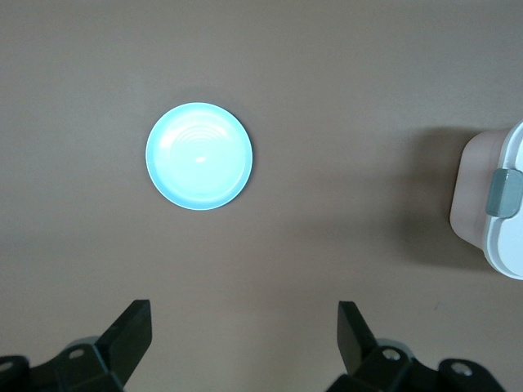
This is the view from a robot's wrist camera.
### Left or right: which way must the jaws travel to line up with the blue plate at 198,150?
That's left.

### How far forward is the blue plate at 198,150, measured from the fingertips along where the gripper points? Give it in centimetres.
Approx. 40.5 cm.

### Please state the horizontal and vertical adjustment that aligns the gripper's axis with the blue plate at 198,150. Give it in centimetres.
It's 10.5 cm to the left and 11.3 cm up.

